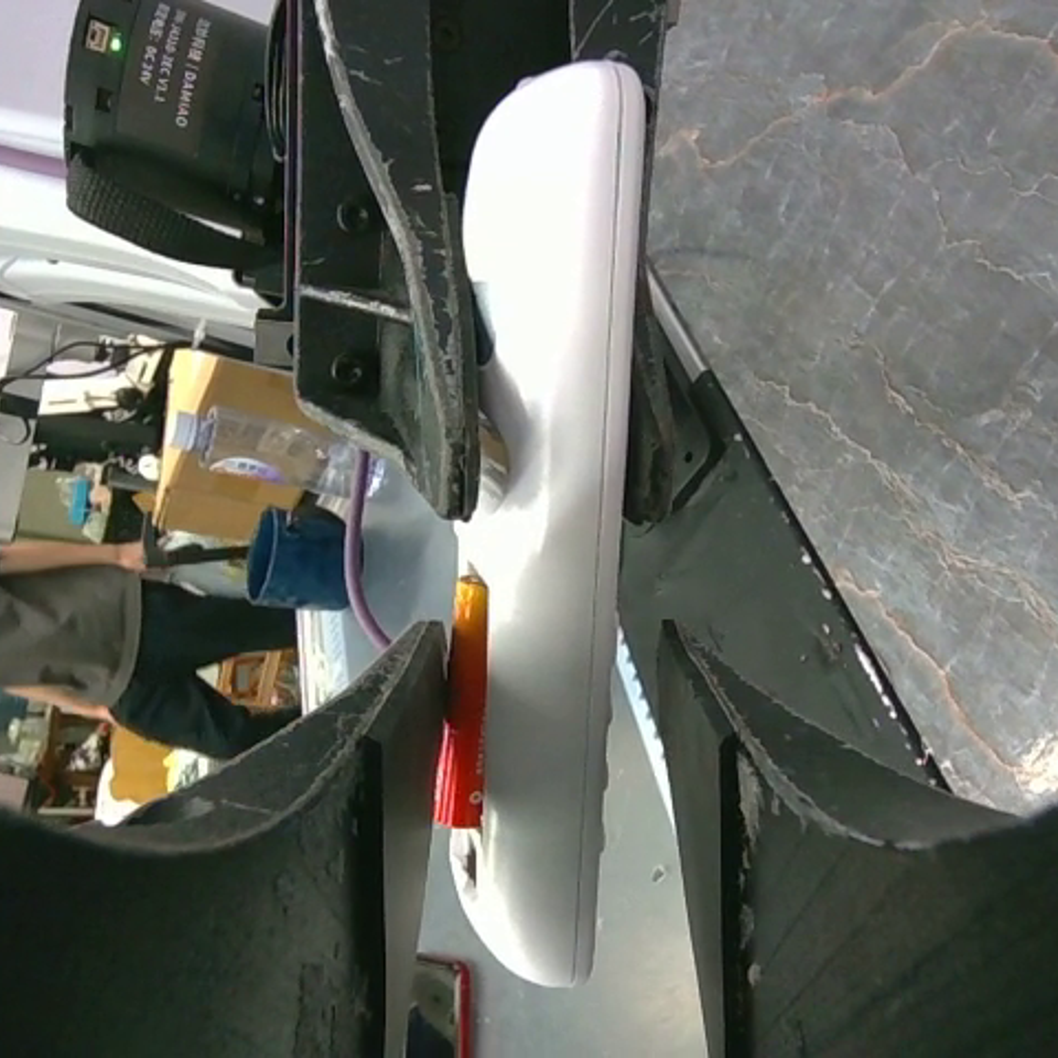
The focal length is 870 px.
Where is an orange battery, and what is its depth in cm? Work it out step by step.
Pixel: (461, 750)
Endpoints: (457, 828), (475, 573)
Size in the image = √((475 − 457)² + (828 − 573)²) = 256 px
Actual size ≈ 4.2 cm
Distance from the camera = focal length × actual size ÷ size in the image = 870 × 4.2 ÷ 256 = 14.3 cm
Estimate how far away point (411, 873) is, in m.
0.11
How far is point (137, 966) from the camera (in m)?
0.04
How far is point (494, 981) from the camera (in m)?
0.49
